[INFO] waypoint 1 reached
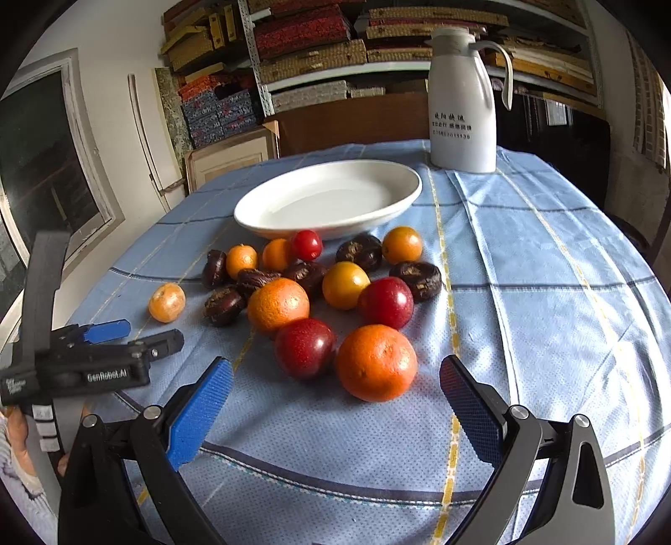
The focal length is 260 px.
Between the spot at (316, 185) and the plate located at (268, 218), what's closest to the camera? plate located at (268, 218)
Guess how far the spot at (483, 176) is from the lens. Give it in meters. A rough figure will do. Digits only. 0.39
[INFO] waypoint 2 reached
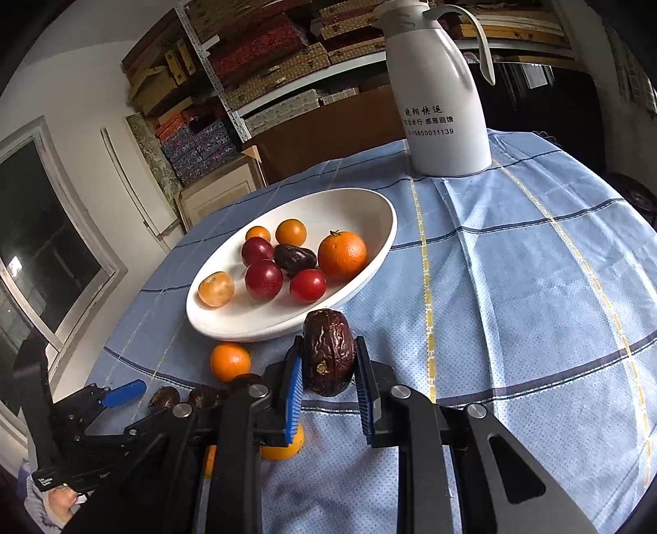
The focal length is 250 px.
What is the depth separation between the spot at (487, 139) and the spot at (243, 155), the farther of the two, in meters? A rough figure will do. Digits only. 0.82
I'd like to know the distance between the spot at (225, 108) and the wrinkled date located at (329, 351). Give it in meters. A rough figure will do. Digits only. 1.39
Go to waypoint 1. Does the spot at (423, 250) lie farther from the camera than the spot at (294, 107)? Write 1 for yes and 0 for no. 0
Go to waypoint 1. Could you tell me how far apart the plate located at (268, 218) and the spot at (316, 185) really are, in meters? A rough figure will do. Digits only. 0.12
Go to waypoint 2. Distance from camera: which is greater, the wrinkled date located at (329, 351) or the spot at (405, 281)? spot at (405, 281)
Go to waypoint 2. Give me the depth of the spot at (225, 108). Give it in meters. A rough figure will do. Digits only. 1.00
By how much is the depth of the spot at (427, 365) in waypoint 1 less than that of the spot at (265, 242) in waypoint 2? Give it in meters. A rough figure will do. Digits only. 0.14
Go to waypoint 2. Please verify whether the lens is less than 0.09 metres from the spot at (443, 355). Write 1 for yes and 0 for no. 0
